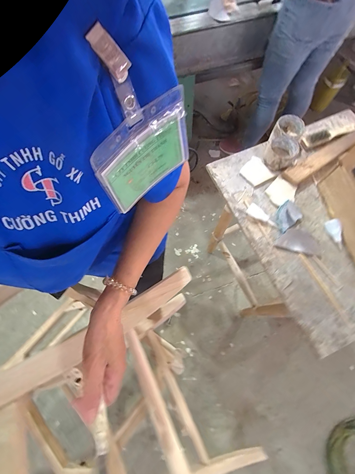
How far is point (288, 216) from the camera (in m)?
0.60
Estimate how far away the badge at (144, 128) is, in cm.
18.3
